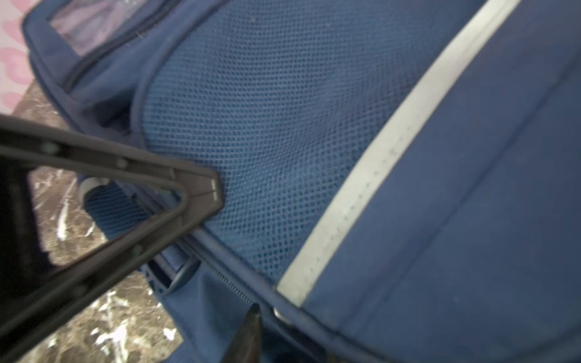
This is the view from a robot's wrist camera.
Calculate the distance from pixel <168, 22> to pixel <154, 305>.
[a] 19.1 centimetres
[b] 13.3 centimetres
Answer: a
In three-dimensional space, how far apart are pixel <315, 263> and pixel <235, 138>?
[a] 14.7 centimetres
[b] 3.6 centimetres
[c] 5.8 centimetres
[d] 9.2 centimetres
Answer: c
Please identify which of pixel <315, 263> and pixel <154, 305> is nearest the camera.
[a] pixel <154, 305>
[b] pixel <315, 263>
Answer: b
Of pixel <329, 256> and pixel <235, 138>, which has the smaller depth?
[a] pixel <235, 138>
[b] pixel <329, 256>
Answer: b
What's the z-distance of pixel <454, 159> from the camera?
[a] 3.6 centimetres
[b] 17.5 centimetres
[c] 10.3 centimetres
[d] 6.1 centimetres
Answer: d
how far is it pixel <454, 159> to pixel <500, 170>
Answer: 1.1 centimetres
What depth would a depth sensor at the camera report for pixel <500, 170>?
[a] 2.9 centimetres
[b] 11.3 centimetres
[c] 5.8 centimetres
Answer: c
